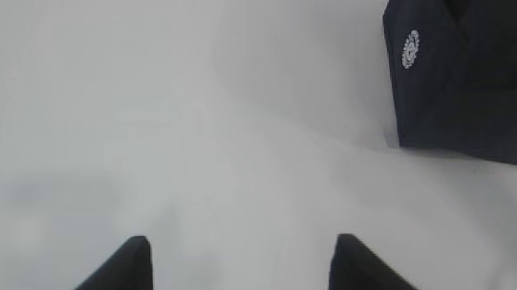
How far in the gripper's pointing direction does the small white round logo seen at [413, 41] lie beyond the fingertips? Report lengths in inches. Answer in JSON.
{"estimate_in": 13.3}

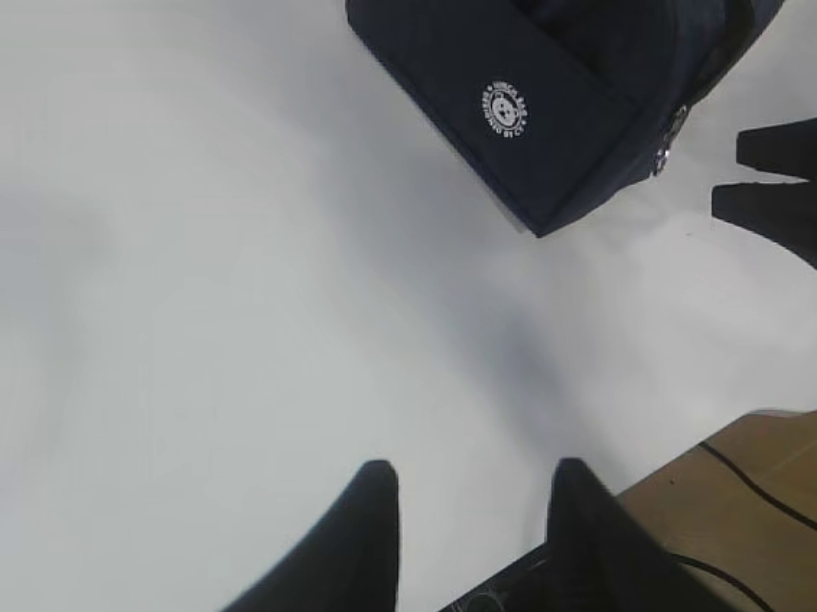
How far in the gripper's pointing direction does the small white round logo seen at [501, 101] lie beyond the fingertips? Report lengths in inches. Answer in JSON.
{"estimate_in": 14.3}

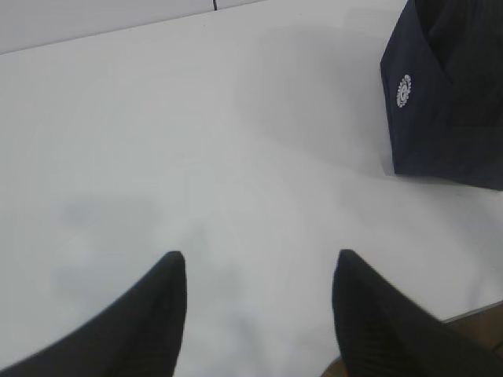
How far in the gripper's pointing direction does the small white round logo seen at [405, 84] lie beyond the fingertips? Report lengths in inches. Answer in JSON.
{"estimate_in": 13.3}

